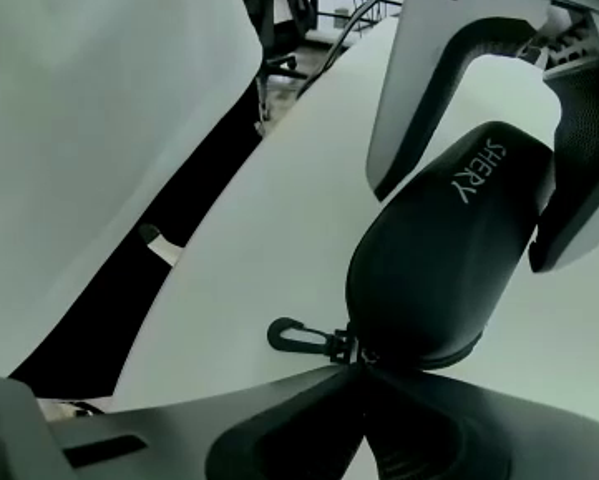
The distance from the camera to the spot at pixel [284, 241] is 16.2 cm.
Seen from the camera, the spot at pixel [428, 328] lies at a depth of 9.1 cm.
The vector from the spot at pixel [201, 246] to the spot at pixel [284, 241] has a length of 5.6 cm.
The camera sees the spot at pixel [477, 198] at a depth of 9.5 cm.
The direct distance between the spot at pixel [417, 381] and the spot at pixel [218, 289] works out to 11.9 cm.
The scene depth at the spot at pixel [218, 289] is 15.2 cm.
The distance between the lens and the spot at pixel [201, 246] is 16.8 cm.
The direct distance between the spot at pixel [317, 37] and the spot at pixel [428, 328] works out to 241.0 cm.
